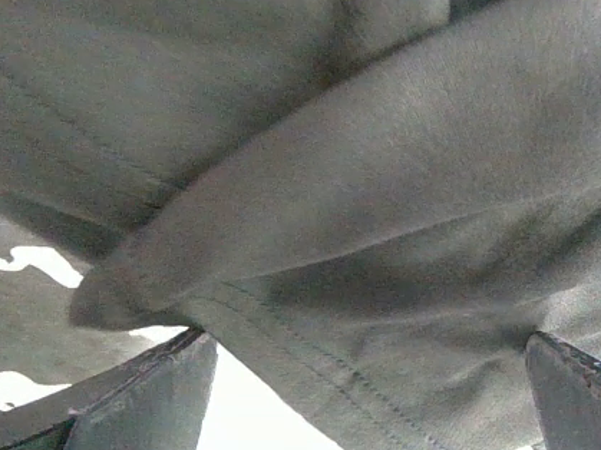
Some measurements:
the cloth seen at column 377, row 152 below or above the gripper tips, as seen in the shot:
above
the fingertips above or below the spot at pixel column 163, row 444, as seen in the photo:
above
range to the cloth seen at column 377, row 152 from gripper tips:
6.5 centimetres
